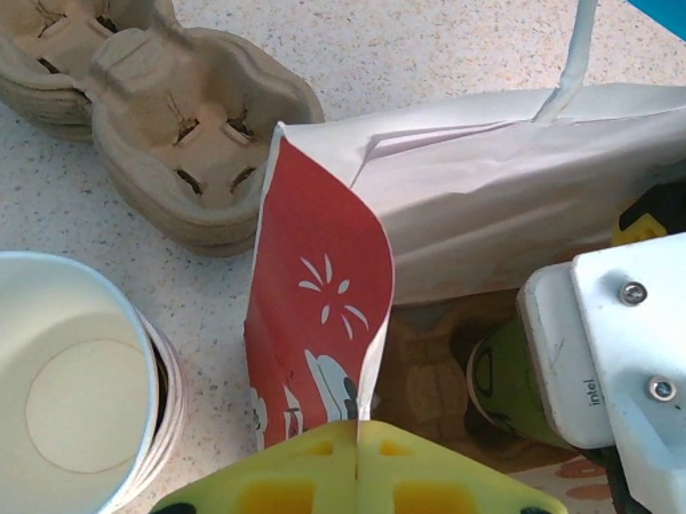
Which is the closer of the two, the green cup at (507,386) or the spot at (541,322)?
[1] the spot at (541,322)
[2] the green cup at (507,386)
[1] the spot at (541,322)
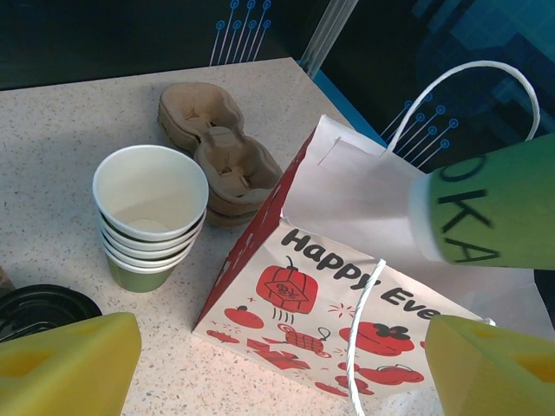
Which is the closer of the two, the spot at (335,30) or the bag at (312,295)?
[1] the spot at (335,30)
[2] the bag at (312,295)
[2] the bag at (312,295)
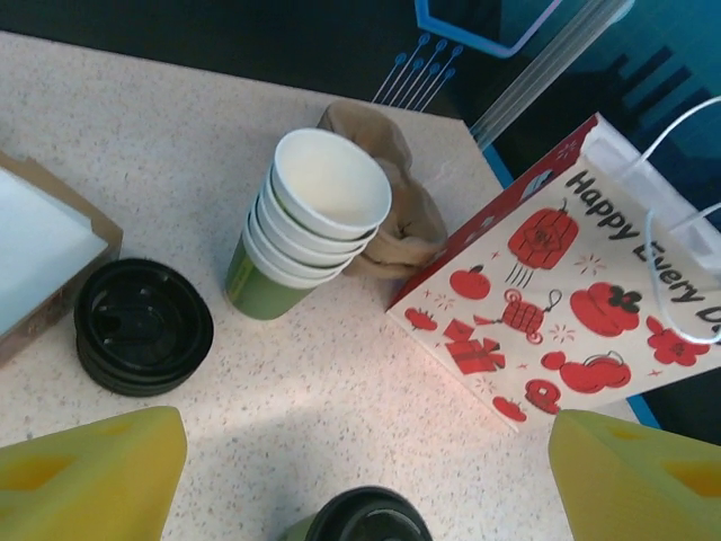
Which is the closer of the two, the paper bag at (575,304) or the takeout coffee at (365,516)?
[1] the paper bag
[2] the takeout coffee
[2] the takeout coffee
